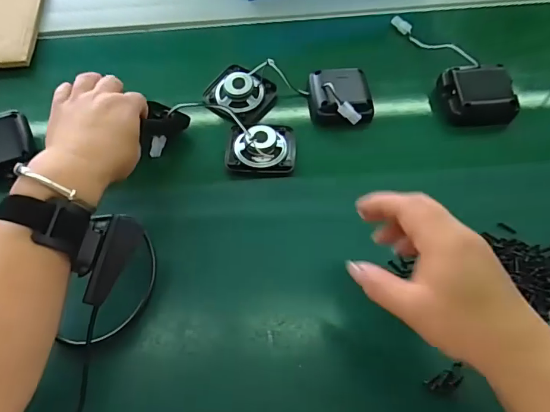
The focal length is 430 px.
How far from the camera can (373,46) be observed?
0.718 m

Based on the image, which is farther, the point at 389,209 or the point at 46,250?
the point at 389,209

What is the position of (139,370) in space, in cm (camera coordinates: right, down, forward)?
(-12.2, 14.8, 37.4)

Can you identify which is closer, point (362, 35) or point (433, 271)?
point (433, 271)

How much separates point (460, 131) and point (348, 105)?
13.4 cm

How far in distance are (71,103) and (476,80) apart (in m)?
0.410

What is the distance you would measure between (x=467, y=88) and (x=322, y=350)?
312 mm

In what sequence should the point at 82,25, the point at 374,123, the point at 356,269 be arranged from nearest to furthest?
the point at 356,269 → the point at 374,123 → the point at 82,25

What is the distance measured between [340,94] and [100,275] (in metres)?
0.311

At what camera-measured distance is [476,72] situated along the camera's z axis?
1.612 feet

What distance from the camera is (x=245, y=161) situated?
17.75 inches

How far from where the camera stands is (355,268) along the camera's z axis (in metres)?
0.312

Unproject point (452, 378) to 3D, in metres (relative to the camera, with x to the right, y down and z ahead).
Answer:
(0.134, 0.133, 0.346)

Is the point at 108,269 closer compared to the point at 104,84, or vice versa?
the point at 108,269

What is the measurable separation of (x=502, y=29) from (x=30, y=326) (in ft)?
2.950

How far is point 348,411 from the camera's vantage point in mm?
396

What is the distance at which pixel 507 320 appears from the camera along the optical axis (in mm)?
257

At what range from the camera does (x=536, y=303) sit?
387 mm

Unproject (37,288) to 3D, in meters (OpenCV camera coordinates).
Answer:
(-0.152, 0.053, 0.260)

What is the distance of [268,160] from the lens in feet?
1.476

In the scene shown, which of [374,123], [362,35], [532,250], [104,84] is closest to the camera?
[104,84]

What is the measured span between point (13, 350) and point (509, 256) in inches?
15.65

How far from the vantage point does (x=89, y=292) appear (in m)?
0.301
